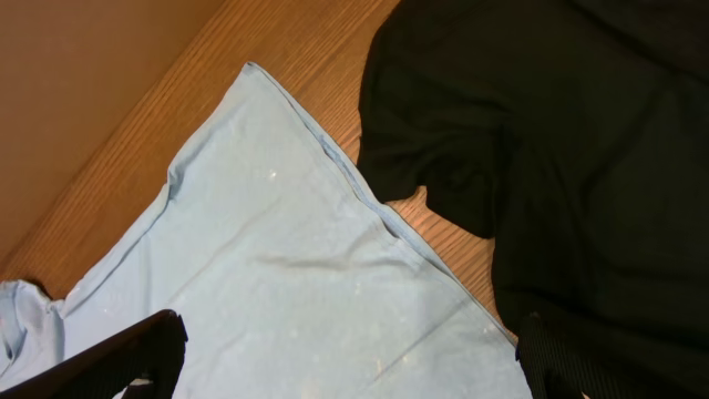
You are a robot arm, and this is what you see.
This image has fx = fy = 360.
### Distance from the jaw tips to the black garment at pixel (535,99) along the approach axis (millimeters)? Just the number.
291

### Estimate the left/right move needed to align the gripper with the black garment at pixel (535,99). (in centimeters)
18 right

